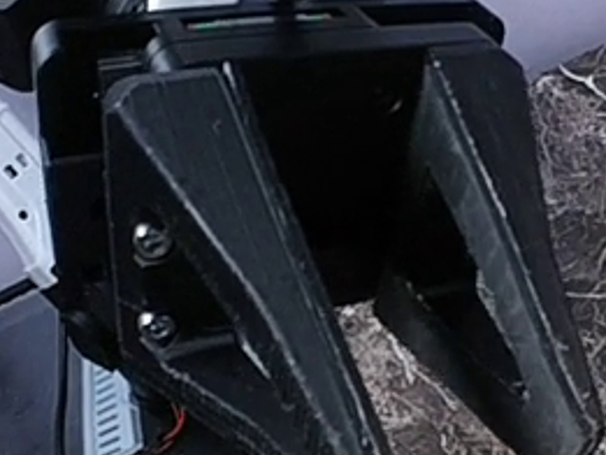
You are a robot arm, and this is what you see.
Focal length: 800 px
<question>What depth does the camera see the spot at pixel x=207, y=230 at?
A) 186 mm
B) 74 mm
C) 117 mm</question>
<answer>C)</answer>
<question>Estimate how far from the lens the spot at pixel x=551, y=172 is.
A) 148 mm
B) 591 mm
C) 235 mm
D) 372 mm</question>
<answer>B)</answer>
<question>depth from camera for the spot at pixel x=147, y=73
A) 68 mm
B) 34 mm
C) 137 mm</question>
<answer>C)</answer>
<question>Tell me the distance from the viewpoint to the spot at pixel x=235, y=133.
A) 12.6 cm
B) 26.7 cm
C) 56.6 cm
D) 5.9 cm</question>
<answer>A)</answer>
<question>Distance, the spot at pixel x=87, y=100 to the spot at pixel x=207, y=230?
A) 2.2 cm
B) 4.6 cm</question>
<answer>B)</answer>
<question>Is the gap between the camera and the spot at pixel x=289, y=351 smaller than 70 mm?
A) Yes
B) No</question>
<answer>B)</answer>
